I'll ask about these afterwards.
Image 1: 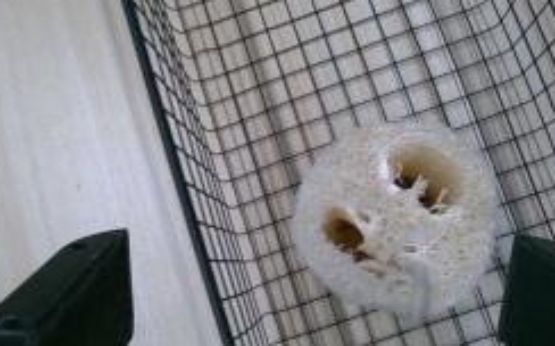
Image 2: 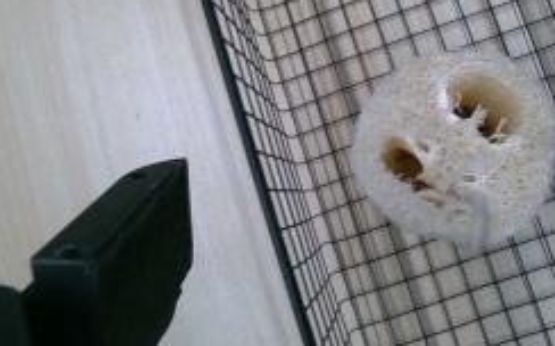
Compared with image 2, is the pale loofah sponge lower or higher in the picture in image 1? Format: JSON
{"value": "lower"}

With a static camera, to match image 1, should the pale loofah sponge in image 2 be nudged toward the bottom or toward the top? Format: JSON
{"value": "toward the bottom"}

